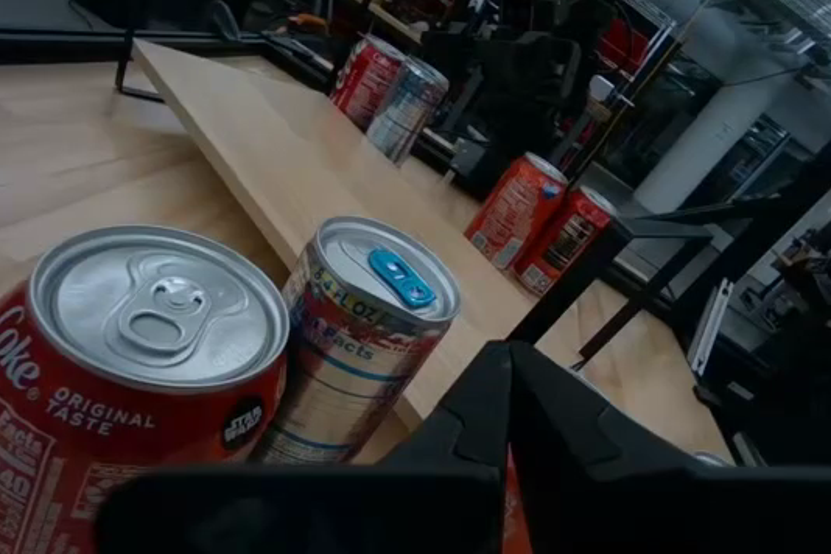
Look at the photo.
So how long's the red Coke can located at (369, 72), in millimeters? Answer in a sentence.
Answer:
The object referred to as the red Coke can located at (369, 72) is roughly 88 mm long.
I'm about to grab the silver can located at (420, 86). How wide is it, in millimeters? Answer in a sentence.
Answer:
The silver can located at (420, 86) has a width of 49 mm.
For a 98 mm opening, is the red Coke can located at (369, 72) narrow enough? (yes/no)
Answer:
yes
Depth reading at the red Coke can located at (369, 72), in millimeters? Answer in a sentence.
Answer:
The distance between the lens and the red Coke can located at (369, 72) is 534 mm.
